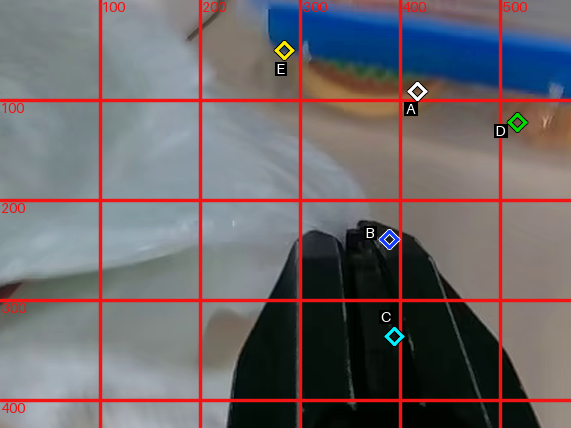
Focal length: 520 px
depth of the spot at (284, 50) 24.7 centimetres
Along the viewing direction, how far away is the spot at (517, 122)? 29.0 centimetres
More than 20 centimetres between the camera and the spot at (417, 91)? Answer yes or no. yes
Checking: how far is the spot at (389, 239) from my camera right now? 8.1 centimetres
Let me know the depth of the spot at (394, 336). 6.5 centimetres
